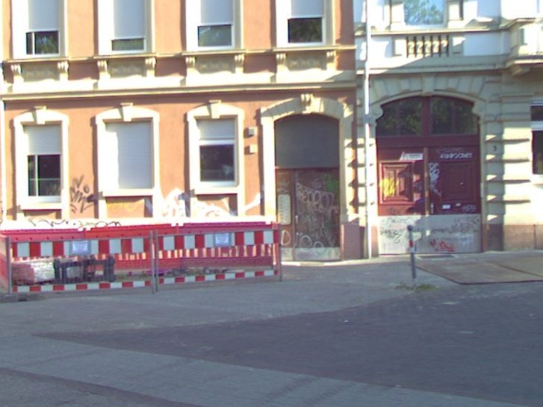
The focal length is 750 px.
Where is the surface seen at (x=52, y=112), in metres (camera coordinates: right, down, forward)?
(-5.49, -2.22, 18.12)

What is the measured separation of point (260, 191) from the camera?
720 inches

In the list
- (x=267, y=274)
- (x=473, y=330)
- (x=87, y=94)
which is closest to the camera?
(x=473, y=330)

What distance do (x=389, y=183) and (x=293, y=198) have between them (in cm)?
234

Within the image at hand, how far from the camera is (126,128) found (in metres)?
18.3

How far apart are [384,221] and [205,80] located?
548cm

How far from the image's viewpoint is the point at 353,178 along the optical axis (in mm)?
18350

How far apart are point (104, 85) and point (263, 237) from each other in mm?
6597

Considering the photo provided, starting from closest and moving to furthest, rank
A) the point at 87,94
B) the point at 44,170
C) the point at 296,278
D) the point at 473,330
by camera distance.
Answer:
the point at 473,330
the point at 296,278
the point at 87,94
the point at 44,170

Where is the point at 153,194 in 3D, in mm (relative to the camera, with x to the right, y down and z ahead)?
(-2915, -211, 18137)

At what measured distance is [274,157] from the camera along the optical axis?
60.8ft

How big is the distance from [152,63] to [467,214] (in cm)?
840

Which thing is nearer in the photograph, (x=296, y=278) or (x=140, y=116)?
(x=296, y=278)

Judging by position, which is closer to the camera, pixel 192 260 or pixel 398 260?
pixel 192 260

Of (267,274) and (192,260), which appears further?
(192,260)

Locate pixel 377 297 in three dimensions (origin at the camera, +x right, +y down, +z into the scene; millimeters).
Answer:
(1637, 1451, 12149)

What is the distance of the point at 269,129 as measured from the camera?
59.9 feet

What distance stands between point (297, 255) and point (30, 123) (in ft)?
24.2

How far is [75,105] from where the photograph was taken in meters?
18.2

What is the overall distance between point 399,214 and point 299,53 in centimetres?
449

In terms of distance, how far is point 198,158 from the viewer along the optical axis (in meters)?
18.4

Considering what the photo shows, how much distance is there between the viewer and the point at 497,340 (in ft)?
26.9

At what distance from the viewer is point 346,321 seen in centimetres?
984
